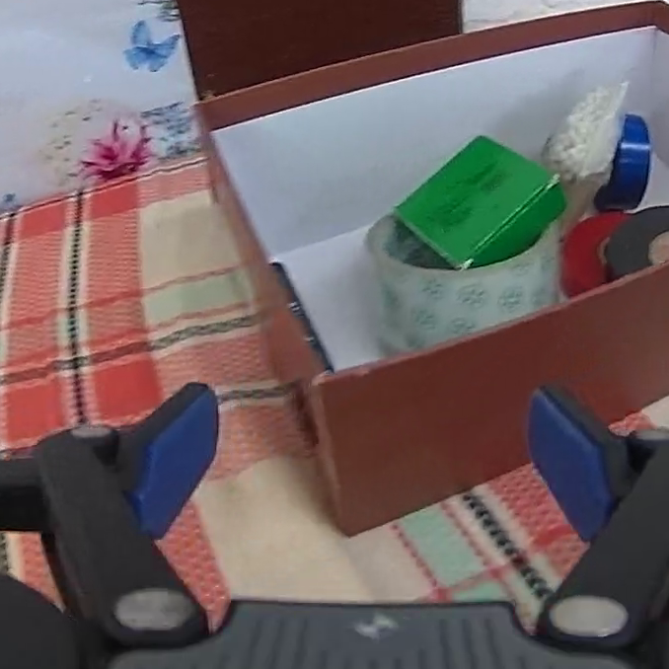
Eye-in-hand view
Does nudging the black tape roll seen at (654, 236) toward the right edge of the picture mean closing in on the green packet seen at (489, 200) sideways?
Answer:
No
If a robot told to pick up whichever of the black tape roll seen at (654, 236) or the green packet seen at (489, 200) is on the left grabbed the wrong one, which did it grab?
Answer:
The black tape roll
